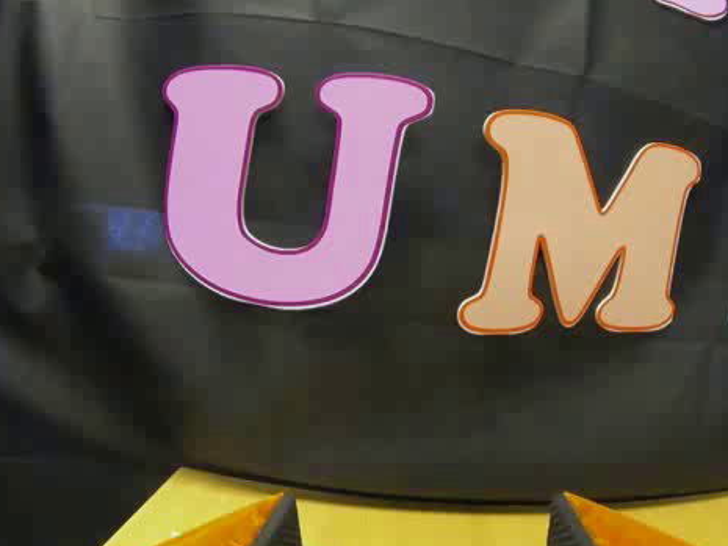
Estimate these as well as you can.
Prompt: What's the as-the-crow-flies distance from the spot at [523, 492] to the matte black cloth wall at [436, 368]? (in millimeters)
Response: 224 mm

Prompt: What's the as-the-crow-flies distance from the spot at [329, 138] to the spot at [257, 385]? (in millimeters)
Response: 292 mm

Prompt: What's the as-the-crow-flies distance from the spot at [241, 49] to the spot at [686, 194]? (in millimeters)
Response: 485 mm

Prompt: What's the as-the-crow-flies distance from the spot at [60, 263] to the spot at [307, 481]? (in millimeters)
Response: 400 mm

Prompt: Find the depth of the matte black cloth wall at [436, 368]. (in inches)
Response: 19.5 in

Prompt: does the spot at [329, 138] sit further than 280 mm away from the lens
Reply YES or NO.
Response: YES

